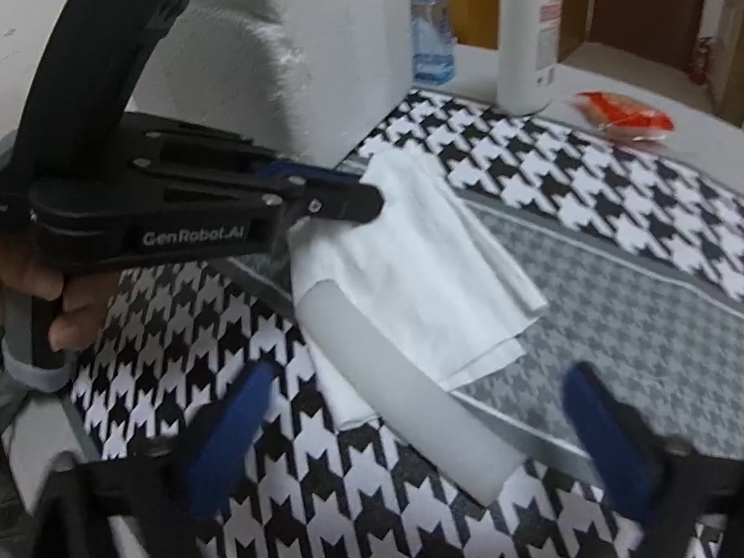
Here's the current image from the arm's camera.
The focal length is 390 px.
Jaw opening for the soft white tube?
about 2.2 centimeters

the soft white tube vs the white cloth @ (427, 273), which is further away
the white cloth

